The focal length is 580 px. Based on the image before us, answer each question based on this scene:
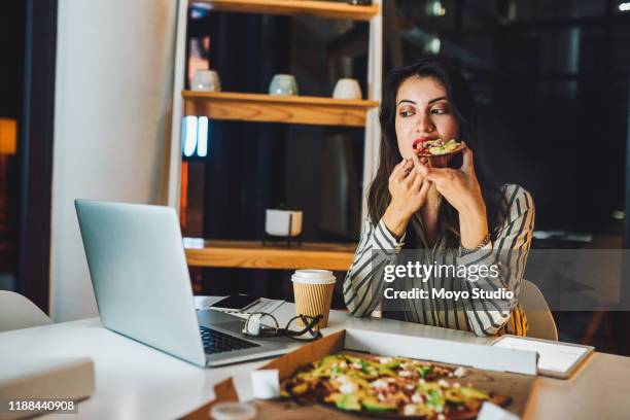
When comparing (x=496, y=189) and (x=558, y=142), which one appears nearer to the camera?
(x=496, y=189)

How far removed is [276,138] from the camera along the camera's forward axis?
315cm

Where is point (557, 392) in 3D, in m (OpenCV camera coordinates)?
(0.41, 0.31, 0.98)

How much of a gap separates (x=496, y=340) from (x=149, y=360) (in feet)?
2.41

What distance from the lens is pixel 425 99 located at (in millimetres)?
1801

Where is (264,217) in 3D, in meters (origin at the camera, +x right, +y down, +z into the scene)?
(-0.27, 0.04, 3.13)

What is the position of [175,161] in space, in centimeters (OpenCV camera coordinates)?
(-57, -20, 240)

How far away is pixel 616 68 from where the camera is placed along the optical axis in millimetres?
2883

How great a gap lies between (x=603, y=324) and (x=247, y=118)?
203cm

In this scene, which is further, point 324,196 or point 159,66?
point 324,196

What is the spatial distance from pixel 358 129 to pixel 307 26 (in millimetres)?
636

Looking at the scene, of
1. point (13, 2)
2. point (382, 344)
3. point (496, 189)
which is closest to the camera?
point (382, 344)

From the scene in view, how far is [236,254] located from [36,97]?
970 millimetres

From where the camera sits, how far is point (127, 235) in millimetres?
1069

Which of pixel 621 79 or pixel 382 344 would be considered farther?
pixel 621 79

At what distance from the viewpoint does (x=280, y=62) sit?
124 inches

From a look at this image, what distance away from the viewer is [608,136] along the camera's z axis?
289 centimetres

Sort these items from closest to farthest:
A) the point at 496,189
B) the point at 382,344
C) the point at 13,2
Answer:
the point at 382,344, the point at 496,189, the point at 13,2

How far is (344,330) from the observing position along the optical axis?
116cm

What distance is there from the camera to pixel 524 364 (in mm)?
1036

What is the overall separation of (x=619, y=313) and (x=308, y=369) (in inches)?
91.6

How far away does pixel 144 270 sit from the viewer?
1.04 metres

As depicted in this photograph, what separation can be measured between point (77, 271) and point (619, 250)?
7.99ft
